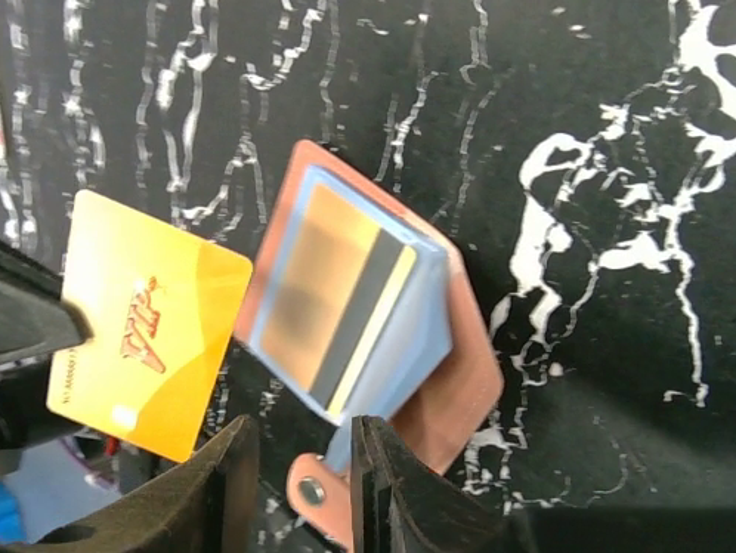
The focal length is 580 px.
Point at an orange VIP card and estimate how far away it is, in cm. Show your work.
Location: (158, 292)
Edge pixels: (71, 305), (223, 355)
Size in pixels = √((223 - 71)² + (355 - 305)²) = 160 px
Physical size ≈ 5.0 cm
Depth = focal length · physical size / size in pixels = 580 · 5.0 / 160 = 18.1 cm
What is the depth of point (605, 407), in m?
0.186
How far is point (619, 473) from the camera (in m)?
0.188
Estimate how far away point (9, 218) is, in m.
0.503
